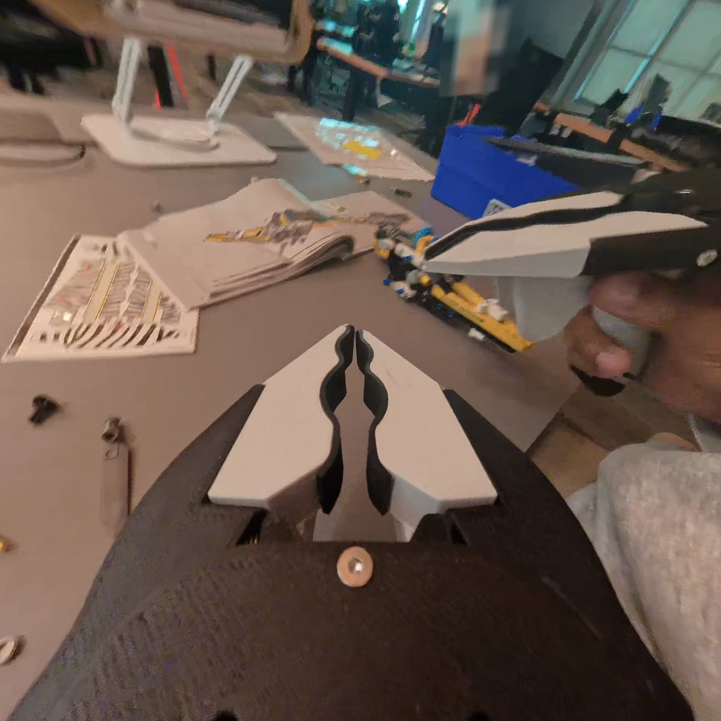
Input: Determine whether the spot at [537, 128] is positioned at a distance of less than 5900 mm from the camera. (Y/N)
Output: Y.
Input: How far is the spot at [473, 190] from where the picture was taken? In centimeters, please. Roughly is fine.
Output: 50 cm.
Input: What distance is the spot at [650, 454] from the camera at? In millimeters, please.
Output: 189 mm.
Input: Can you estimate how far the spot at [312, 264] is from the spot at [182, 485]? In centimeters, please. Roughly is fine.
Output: 28 cm.
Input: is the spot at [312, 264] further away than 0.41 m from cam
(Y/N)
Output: N.
